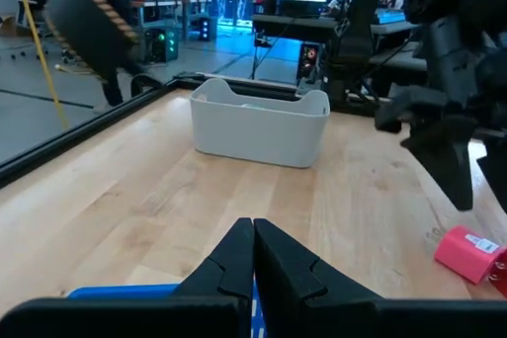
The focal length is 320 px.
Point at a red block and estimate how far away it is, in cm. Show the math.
Pixel: (466, 252)
Opposite edges: (455, 272), (478, 235)
Apparent size = √((478 - 455)² + (272 - 235)²) = 44 px
True size ≈ 4.0 cm
Depth = focal length × true size / apparent size = 320 × 4.0 / 44 = 29.1 cm
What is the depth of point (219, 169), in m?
0.445
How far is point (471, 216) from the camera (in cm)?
37.8
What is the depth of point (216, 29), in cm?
471.9
